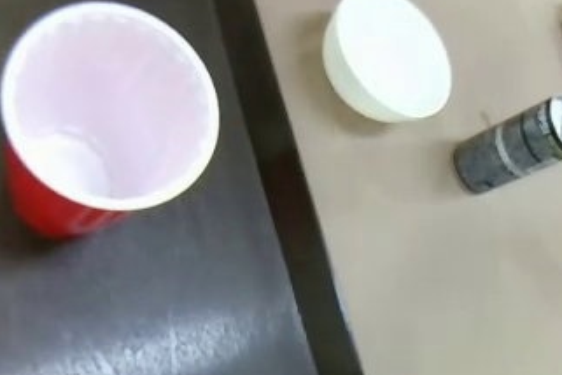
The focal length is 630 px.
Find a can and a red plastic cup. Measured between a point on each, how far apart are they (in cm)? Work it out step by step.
Can: pixel (547, 134), depth ≈ 49.2 cm
Red plastic cup: pixel (107, 93), depth ≈ 30.5 cm
Gap in the image plane ≈ 28.7 cm
Depth gap = 49.2 - 30.5 = 18.7 cm
Distance = √(gap in the image plane² + depth gap²) = √(28.7² + 18.7²) = 34.3 cm
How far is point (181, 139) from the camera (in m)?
0.290
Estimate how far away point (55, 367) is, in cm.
32.6
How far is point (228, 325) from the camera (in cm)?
41.3
